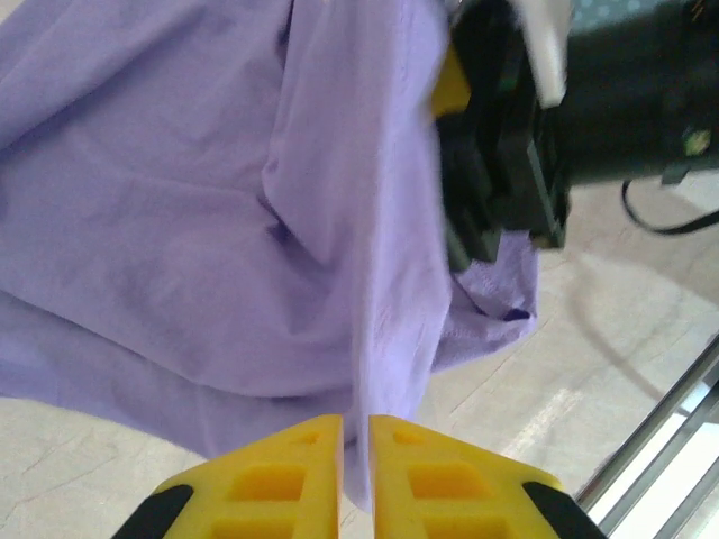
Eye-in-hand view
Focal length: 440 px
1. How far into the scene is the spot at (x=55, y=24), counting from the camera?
349mm
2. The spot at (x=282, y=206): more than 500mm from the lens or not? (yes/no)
no
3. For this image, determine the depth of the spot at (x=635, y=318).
317mm
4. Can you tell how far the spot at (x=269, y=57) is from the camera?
354mm
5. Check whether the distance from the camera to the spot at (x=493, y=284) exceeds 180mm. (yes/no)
yes
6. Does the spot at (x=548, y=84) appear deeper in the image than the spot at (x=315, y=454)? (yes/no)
yes
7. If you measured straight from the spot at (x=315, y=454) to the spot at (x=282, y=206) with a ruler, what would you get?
252mm
